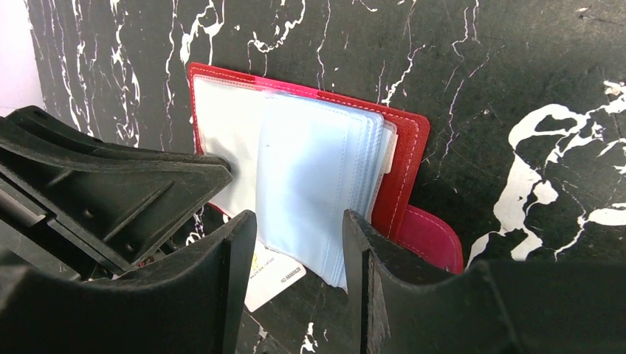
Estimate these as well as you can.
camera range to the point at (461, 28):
117 mm.
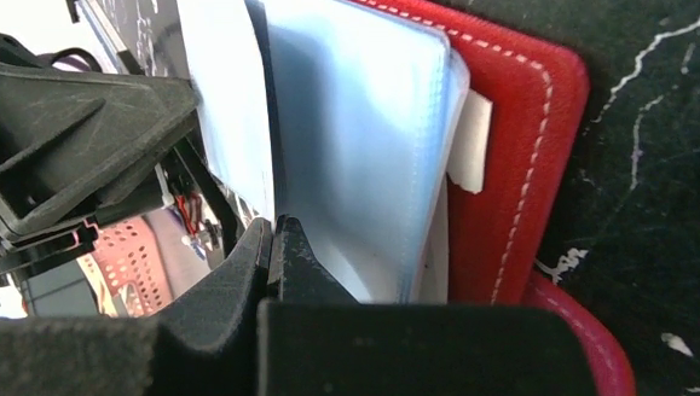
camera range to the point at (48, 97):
189 mm.
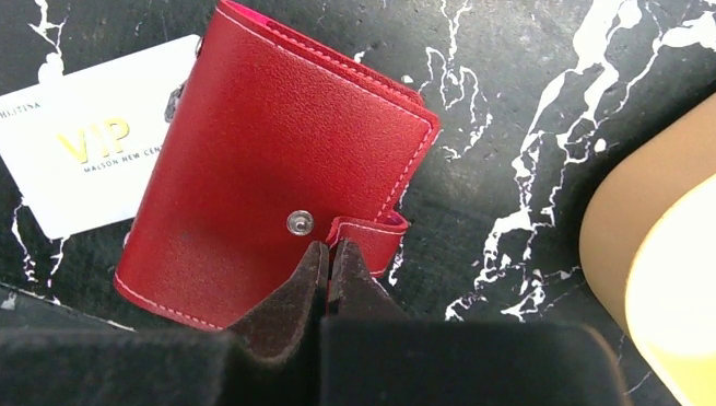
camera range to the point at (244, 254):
154 mm.
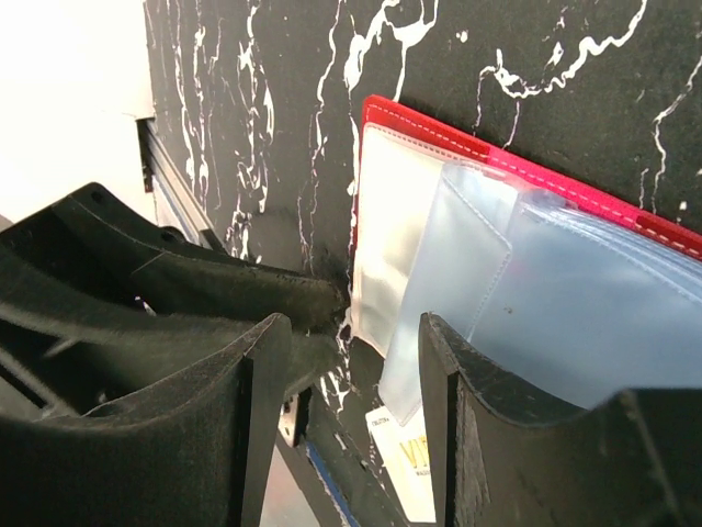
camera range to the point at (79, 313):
154 mm.
